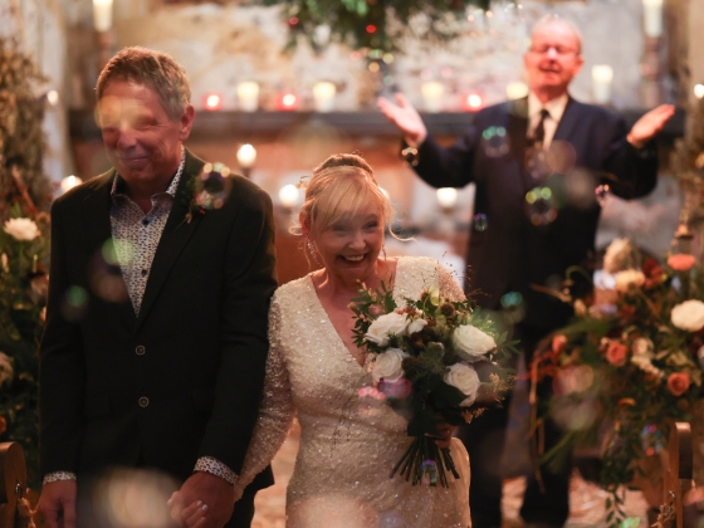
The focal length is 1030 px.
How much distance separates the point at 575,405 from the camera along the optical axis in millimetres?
4228

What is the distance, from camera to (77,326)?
111 inches

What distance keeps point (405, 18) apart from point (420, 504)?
4.96m

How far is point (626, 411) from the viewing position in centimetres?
408

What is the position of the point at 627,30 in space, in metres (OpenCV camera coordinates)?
(2.00, -1.69, 7.46)

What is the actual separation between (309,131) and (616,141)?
318 centimetres

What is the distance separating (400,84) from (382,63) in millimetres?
269

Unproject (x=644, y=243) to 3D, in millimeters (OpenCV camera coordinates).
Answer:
(2053, -146, 7245)

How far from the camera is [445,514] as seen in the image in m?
2.81

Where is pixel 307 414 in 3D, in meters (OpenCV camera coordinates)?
(-0.12, 0.42, 2.88)

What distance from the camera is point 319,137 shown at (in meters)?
7.49

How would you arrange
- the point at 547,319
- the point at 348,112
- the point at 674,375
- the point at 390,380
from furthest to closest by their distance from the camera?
the point at 348,112 > the point at 547,319 > the point at 674,375 > the point at 390,380

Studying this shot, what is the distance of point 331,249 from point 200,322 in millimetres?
395

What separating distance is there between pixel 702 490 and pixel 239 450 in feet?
6.90

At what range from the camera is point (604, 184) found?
4661 millimetres

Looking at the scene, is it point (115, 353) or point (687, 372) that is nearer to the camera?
point (115, 353)

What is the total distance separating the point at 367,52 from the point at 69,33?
7.37 ft

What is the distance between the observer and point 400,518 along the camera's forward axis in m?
2.79

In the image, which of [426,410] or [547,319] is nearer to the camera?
[426,410]

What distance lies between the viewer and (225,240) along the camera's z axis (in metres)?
2.74

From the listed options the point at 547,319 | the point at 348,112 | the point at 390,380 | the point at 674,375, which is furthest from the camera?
the point at 348,112

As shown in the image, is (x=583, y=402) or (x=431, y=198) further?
(x=431, y=198)

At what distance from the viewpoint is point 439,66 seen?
7.63 metres
